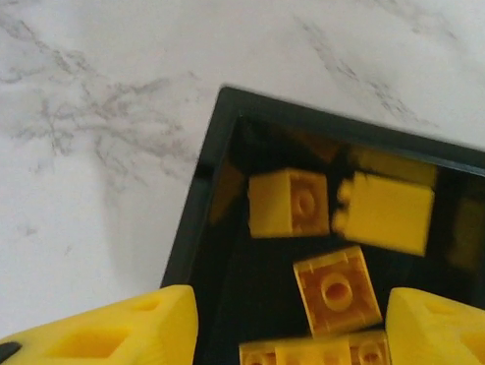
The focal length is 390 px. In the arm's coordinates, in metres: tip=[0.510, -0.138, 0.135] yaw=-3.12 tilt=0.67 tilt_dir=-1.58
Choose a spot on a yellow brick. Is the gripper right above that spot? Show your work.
Yellow brick: pixel (288, 199)
Spot straight below the gripper: (287, 274)
Error right in the picture ≈ 0.000 m
Error up in the picture ≈ 0.038 m
Picture right, in the arm's axes = (cos(yaw), sin(yaw)) = (cos(-3.12), sin(-3.12)) = (-1.000, -0.022)
Picture up, in the arm's axes = (-sin(yaw), cos(yaw)) = (0.022, -1.000)
Move = error right × picture right + error up × picture up = 0.000 × (-1.000, -0.022) + 0.038 × (0.022, -1.000) = (0.001, -0.038) m
Target = tip + move = (0.510, -0.138) + (0.001, -0.038) = (0.511, -0.176) m
Distance to move = √(0.001² + (-0.038)²) = 0.038 m
Lined up (within 0.02 m)? 0.038 ≥ 0.02, so no
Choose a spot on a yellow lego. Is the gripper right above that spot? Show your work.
Yellow lego: pixel (334, 280)
Spot straight below the gripper: (287, 274)
Error right in the picture ≈ 0.020 m
Error up in the picture ≈ 0.001 m
Picture right, in the arm's axes = (cos(yaw), sin(yaw)) = (cos(-3.12), sin(-3.12)) = (-1.000, -0.022)
Picture up, in the arm's axes = (-sin(yaw), cos(yaw)) = (0.022, -1.000)
Move = error right × picture right + error up × picture up = 0.020 × (-1.000, -0.022) + 0.001 × (0.022, -1.000) = (-0.020, -0.001) m
Target = tip + move = (0.510, -0.138) + (-0.020, -0.001) = (0.490, -0.139) m
Distance to move = √((-0.020)² + (-0.001)²) = 0.02002 m
Lined up (within 0.02 m)? 0.02002 ≥ 0.02, so no
